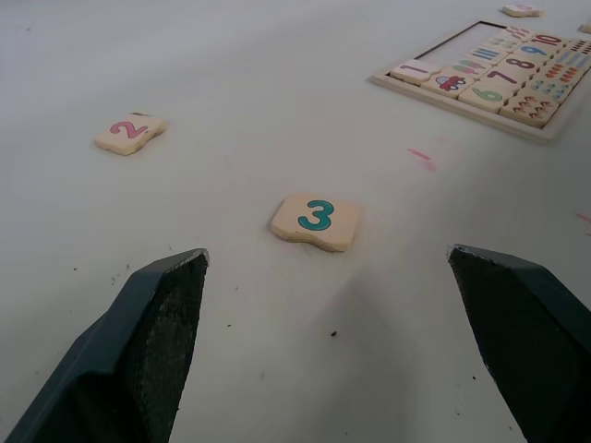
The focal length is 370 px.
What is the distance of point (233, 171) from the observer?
0.624 feet

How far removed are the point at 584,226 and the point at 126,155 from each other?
23.3cm

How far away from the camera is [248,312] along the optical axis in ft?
0.431

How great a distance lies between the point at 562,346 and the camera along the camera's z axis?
0.200 ft

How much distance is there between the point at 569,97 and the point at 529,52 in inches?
2.95

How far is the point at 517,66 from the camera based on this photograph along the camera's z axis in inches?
11.16

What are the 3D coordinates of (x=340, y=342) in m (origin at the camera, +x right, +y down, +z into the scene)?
(0.015, 0.042, 0.124)

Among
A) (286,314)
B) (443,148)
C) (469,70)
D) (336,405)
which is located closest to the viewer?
(336,405)

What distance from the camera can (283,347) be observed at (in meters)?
0.122

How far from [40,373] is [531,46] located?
0.409m

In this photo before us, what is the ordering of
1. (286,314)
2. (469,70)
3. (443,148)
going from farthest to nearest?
(469,70)
(443,148)
(286,314)

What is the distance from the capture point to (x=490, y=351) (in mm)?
82

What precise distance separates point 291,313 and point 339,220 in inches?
2.03

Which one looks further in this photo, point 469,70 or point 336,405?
point 469,70

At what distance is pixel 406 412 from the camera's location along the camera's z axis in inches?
4.24

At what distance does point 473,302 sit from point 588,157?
0.589 ft

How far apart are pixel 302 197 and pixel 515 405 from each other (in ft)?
0.393

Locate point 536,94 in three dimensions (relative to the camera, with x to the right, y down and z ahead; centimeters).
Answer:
(17.0, -8.9, 25.3)

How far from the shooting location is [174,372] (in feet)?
0.244

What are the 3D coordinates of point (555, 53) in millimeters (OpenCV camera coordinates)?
(225, -145, 309)

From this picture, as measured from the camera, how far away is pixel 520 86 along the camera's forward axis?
260mm

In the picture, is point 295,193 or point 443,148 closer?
point 295,193

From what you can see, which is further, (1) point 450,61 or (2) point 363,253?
(1) point 450,61
